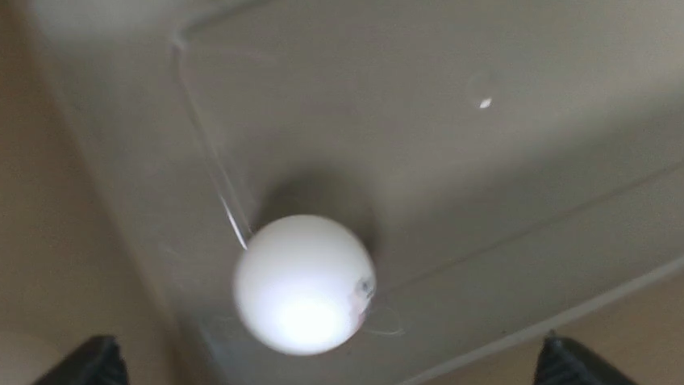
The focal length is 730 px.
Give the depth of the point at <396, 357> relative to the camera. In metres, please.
0.238
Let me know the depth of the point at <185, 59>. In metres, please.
0.210
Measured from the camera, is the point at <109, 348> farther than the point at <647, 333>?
nope
